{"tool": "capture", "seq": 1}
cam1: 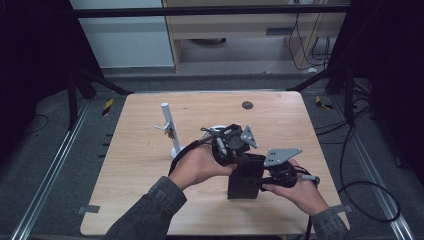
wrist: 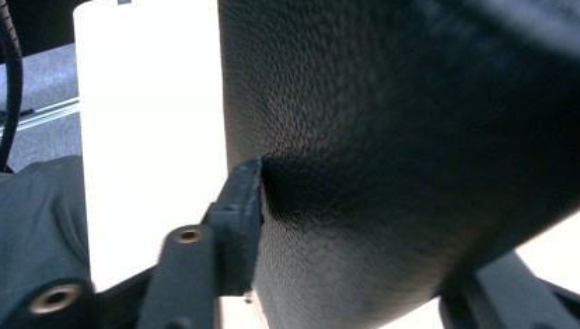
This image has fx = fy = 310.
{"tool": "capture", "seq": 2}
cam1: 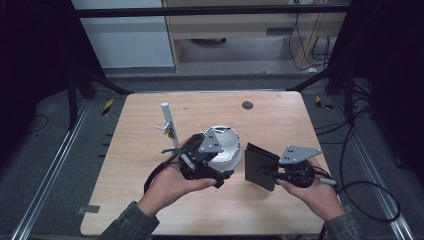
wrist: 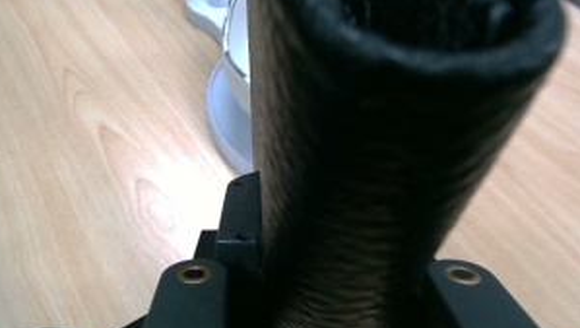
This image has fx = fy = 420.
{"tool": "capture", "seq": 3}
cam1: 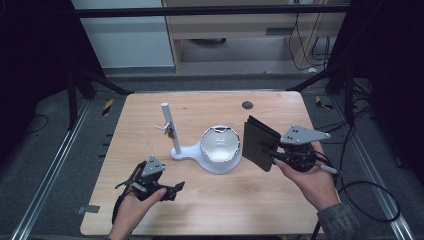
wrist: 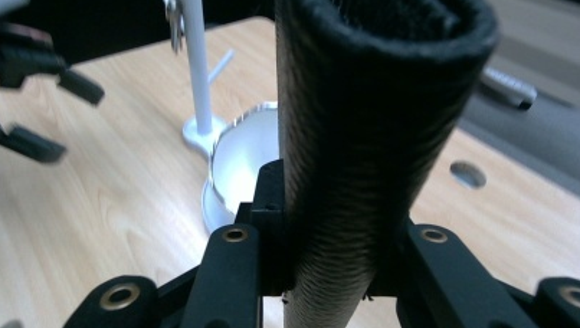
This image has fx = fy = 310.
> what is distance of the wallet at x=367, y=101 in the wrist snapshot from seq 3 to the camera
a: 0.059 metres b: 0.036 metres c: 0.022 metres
b: 0.036 metres
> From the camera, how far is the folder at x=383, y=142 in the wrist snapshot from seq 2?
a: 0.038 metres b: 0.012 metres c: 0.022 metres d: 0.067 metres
a: 0.038 metres
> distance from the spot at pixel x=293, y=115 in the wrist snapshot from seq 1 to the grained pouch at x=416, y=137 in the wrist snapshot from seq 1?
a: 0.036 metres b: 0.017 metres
a: 0.036 metres
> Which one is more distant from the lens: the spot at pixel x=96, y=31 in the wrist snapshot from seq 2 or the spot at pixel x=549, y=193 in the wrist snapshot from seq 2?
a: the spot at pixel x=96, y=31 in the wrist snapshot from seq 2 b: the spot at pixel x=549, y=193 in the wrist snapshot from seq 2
a: the spot at pixel x=96, y=31 in the wrist snapshot from seq 2
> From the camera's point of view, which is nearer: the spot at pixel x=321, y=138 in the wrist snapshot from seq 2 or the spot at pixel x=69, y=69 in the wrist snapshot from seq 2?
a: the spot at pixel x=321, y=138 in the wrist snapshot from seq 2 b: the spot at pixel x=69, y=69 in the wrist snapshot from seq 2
a: the spot at pixel x=321, y=138 in the wrist snapshot from seq 2
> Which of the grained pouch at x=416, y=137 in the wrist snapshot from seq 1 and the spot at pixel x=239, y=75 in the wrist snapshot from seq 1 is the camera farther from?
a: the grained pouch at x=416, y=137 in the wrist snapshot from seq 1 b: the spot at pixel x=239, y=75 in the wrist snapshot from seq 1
b: the spot at pixel x=239, y=75 in the wrist snapshot from seq 1
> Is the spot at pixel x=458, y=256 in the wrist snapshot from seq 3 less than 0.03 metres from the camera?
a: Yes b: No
b: No
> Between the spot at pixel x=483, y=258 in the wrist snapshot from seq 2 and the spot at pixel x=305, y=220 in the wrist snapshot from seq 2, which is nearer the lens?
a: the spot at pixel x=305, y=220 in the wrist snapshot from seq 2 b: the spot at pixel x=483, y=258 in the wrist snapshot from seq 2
a: the spot at pixel x=305, y=220 in the wrist snapshot from seq 2
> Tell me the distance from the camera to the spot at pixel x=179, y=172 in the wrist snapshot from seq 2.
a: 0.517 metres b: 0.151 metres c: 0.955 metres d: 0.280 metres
d: 0.280 metres
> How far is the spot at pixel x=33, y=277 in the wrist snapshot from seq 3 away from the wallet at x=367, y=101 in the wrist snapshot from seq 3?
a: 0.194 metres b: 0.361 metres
b: 0.361 metres
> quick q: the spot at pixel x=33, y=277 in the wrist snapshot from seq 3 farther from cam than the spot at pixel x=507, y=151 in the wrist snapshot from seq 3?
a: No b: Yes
a: No
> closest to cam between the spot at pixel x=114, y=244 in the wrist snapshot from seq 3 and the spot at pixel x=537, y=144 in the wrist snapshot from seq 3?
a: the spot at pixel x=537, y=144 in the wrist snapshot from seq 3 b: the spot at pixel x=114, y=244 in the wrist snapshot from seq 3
b: the spot at pixel x=114, y=244 in the wrist snapshot from seq 3
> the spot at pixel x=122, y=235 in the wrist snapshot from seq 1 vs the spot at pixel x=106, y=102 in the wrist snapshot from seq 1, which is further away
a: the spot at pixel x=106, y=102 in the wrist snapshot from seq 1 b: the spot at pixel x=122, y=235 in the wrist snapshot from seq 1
a: the spot at pixel x=106, y=102 in the wrist snapshot from seq 1
